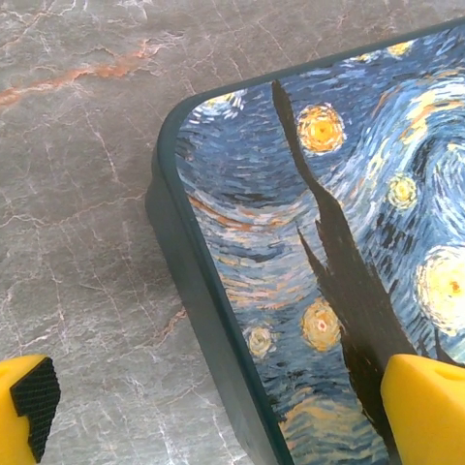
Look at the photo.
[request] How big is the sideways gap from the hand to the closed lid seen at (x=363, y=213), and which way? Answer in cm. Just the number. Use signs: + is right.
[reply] 4
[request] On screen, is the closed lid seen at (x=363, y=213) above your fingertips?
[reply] yes
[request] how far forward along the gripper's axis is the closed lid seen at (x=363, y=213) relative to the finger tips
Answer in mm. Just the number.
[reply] 17
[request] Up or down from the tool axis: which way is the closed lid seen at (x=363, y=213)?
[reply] up
